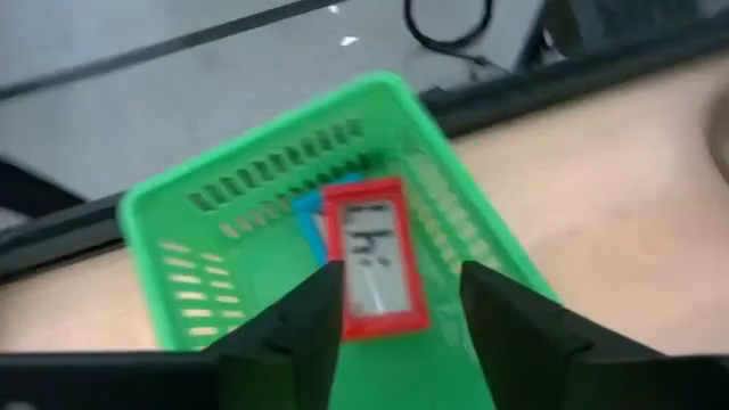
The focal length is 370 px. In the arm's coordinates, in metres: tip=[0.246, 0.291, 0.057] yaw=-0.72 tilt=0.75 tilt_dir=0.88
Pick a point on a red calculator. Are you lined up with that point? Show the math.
Red calculator: pixel (376, 255)
Going straight down, the gripper lands at: (397, 294)
Offset right in the picture ≈ -0.008 m
Offset up in the picture ≈ 0.015 m
Picture right, in the arm's axes = (cos(yaw), sin(yaw)) = (cos(-0.72), sin(-0.72)) = (0.752, -0.659)
Picture up, in the arm's axes = (-sin(yaw), cos(yaw)) = (0.659, 0.752)
Move = offset right × picture right + offset up × picture up = -0.008 × (0.752, -0.659) + 0.015 × (0.659, 0.752) = (0.004, 0.017) m
Goal = tip + move = (0.246, 0.291) + (0.004, 0.017) = (0.250, 0.308) m
Length of the move = √(0.004² + 0.017²) = 0.017 m
Lined up (within 0.02 m)? 0.017 < 0.02, so yes
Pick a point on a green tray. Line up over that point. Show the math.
Green tray: pixel (182, 205)
Going straight down, the gripper lands at: (397, 294)
Offset right in the picture ≈ -0.084 m
Offset up in the picture ≈ 0.034 m
Picture right, in the arm's axes = (cos(yaw), sin(yaw)) = (cos(-0.72), sin(-0.72)) = (0.752, -0.659)
Picture up, in the arm's axes = (-sin(yaw), cos(yaw)) = (0.659, 0.752)
Move = offset right × picture right + offset up × picture up = -0.084 × (0.752, -0.659) + 0.034 × (0.659, 0.752) = (-0.041, 0.081) m
Goal = tip + move = (0.246, 0.291) + (-0.041, 0.081) = (0.205, 0.372) m
Length of the move = √((-0.041)² + 0.081²) = 0.091 m
Lined up already (within 0.02 m)? 0.091 ≥ 0.02, so no
